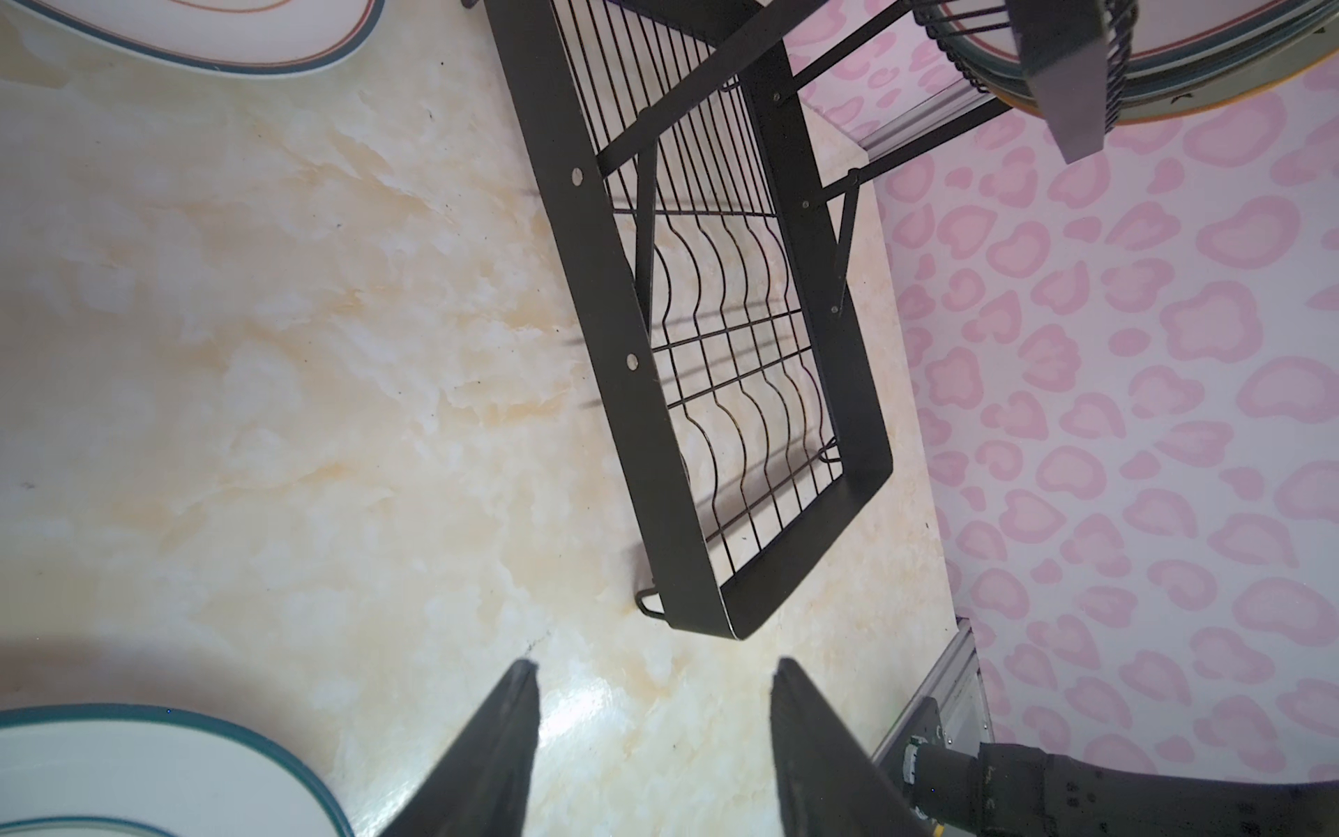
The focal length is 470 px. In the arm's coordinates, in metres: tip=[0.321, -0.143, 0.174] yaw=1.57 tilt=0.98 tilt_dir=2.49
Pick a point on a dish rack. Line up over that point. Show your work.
Dish rack: at (704, 254)
Spot straight below the gripper: (398, 612)
Offset right in the image ≈ 0.208 m
Offset up in the image ≈ 0.255 m
Image right, in the arm's axes = (cos(yaw), sin(yaw)) = (cos(1.57), sin(1.57)) = (0.001, 1.000)
Image up, in the arm's axes = (-sin(yaw), cos(yaw)) = (-1.000, 0.001)
Move = offset right · image right + offset up · image up = 0.208 · (0.001, 1.000) + 0.255 · (-1.000, 0.001) = (-0.255, 0.208) m
Goal = tip + move = (0.321, -0.143) + (-0.255, 0.208) = (0.066, 0.065) m
Length of the move = √((-0.255)² + 0.208²) = 0.329 m
Already lined up (within 0.02 m)? 0.329 ≥ 0.02, so no
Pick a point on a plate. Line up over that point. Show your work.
Plate: at (104, 768)
Spot straight below the gripper: (398, 612)
Offset right in the image ≈ -0.082 m
Offset up in the image ≈ -0.035 m
Image right, in the arm's axes = (cos(yaw), sin(yaw)) = (cos(1.57), sin(1.57)) = (0.001, 1.000)
Image up, in the arm's axes = (-sin(yaw), cos(yaw)) = (-1.000, 0.001)
Move = offset right · image right + offset up · image up = -0.082 · (0.001, 1.000) + (-0.035) · (-1.000, 0.001) = (0.035, -0.082) m
Goal = tip + move = (0.321, -0.143) + (0.035, -0.082) = (0.356, -0.225) m
Length of the move = √(0.035² + (-0.082)²) = 0.089 m
Already lined up (within 0.02 m)? 0.089 ≥ 0.02, so no
